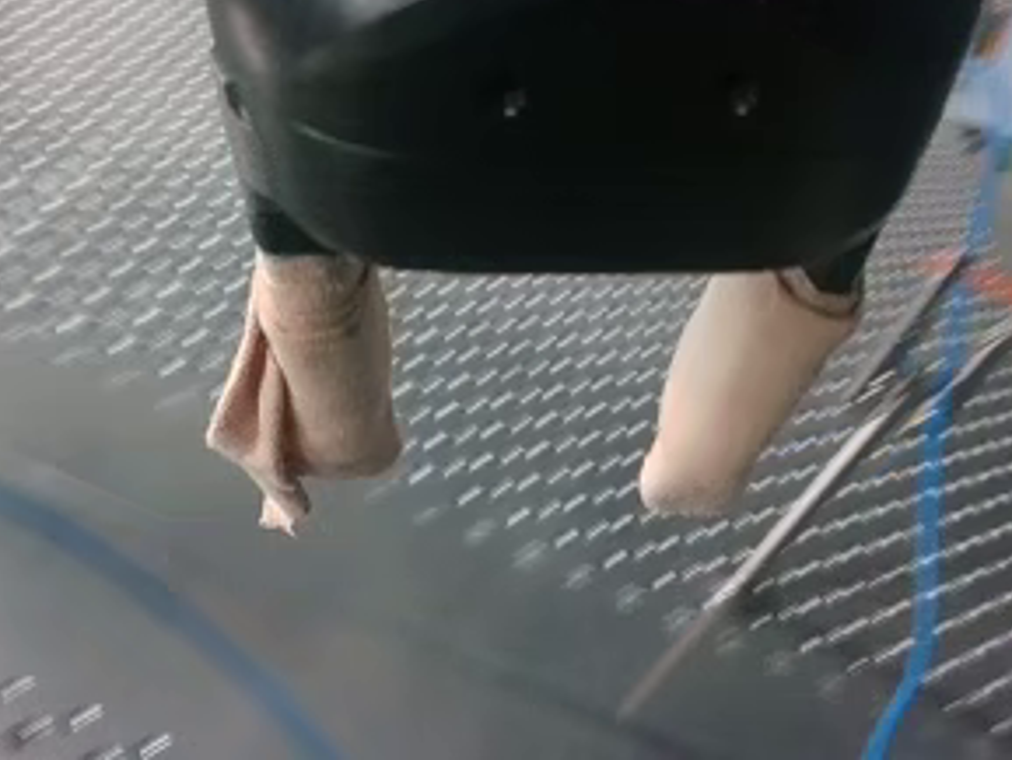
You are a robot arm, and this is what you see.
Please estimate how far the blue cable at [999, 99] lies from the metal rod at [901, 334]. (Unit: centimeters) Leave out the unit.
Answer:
74.2
